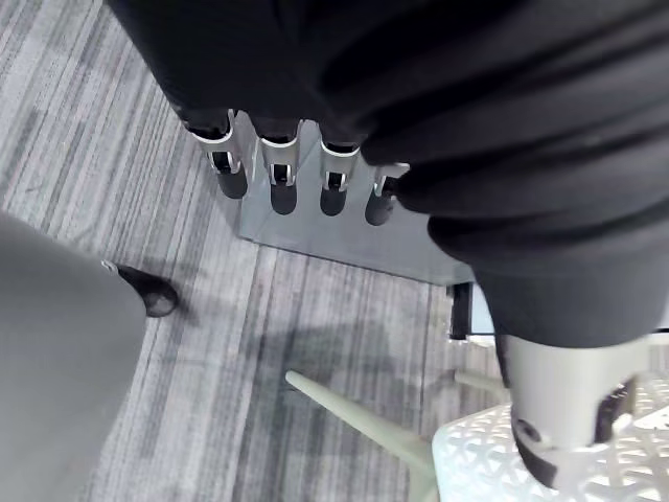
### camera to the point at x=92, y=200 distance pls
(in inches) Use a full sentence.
The camera is separated from the point at x=92, y=200 by 21.1 in.

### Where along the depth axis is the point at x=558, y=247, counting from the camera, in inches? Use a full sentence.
The z-distance from the camera to the point at x=558, y=247 is 2.1 in.

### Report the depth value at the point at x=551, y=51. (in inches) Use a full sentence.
The estimated depth of the point at x=551, y=51 from the camera is 1.5 in.

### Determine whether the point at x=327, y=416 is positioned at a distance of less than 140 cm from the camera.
yes

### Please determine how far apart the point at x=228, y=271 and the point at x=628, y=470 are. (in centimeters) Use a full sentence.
The Euclidean distance from the point at x=228, y=271 to the point at x=628, y=470 measures 57.5 cm.

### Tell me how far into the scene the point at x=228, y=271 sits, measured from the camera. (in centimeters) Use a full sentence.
Seen from the camera, the point at x=228, y=271 lies at a depth of 59.5 cm.

